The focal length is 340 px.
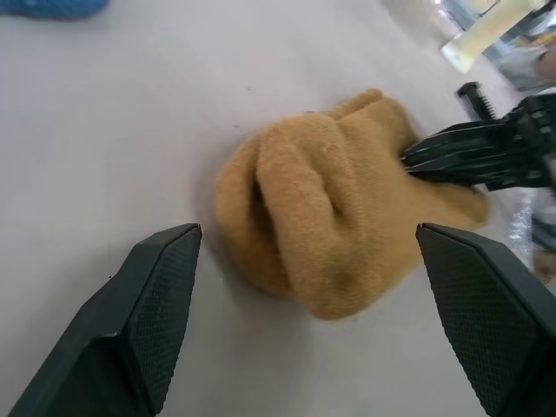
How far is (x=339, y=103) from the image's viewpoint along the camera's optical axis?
0.20 metres

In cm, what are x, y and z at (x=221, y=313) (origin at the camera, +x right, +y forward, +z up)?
(-1.6, 9.7, -2.9)

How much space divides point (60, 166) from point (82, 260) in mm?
29

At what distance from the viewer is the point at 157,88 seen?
127 millimetres

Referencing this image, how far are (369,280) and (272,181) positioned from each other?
46mm

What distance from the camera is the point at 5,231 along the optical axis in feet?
0.26

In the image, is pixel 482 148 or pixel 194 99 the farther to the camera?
pixel 482 148

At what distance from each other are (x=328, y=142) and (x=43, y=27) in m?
0.10

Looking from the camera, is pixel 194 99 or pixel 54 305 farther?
pixel 194 99

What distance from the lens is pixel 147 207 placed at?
101 mm

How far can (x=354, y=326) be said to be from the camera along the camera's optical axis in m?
0.12

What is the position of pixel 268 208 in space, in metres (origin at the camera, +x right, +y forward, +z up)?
(-0.003, 0.110, 0.001)

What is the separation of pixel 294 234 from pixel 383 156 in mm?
88

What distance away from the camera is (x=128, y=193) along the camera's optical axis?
100 millimetres

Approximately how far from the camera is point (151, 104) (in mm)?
122

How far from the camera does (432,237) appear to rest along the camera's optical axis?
3.72 inches

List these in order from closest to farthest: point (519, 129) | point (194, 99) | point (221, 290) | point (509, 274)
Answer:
1. point (509, 274)
2. point (221, 290)
3. point (194, 99)
4. point (519, 129)

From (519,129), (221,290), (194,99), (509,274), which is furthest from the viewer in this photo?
(519,129)

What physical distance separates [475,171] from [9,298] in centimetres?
21.4

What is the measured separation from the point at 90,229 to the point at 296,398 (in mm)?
74

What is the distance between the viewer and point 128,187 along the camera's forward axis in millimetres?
101

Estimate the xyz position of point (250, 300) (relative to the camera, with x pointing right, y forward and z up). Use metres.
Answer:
(-0.008, 0.104, -0.027)

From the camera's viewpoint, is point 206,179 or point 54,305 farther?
point 206,179
